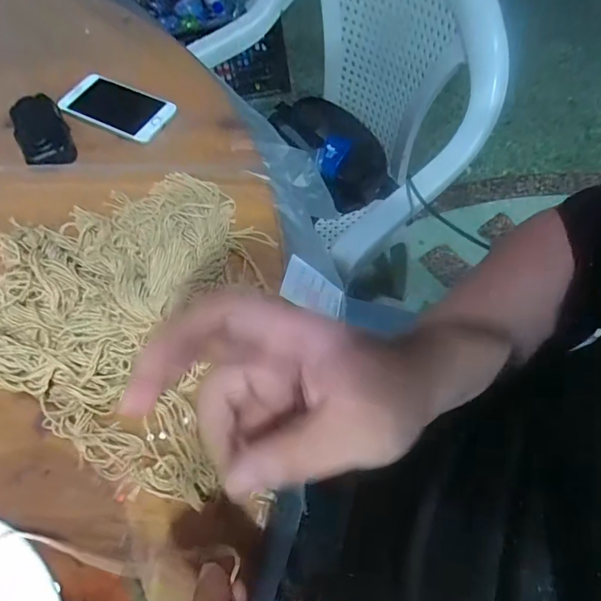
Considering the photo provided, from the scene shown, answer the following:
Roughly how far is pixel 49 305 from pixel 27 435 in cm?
10.5

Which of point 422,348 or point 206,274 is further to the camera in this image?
point 206,274

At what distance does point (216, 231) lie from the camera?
0.427 m

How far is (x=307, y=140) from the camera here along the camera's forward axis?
968mm

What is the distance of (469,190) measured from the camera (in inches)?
54.38

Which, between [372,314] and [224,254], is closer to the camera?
[224,254]

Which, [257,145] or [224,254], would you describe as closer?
[224,254]

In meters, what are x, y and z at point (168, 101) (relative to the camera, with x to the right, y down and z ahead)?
(-0.147, -0.223, 0.515)

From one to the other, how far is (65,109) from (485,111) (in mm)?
789

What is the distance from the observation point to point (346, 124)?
2.973 ft

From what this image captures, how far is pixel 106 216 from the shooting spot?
0.463 m

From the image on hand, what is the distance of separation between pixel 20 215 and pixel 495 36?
2.490 ft

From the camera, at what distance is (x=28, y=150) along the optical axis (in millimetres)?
491

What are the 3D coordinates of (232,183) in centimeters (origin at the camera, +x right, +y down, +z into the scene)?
(-6.8, -11.8, 46.3)

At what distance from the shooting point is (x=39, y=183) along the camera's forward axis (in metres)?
0.480

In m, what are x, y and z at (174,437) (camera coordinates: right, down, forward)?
(-0.095, 0.104, 0.353)

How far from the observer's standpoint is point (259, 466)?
0.208 m

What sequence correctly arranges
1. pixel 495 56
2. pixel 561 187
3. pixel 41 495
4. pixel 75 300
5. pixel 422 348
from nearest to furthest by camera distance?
pixel 422 348
pixel 41 495
pixel 75 300
pixel 495 56
pixel 561 187

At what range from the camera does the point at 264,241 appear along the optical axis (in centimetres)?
43.0

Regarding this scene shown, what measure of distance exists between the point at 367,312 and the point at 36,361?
421mm

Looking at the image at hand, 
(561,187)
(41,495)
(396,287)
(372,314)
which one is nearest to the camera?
(41,495)

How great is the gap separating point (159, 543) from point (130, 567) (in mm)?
23

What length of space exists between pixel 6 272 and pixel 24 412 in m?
0.124
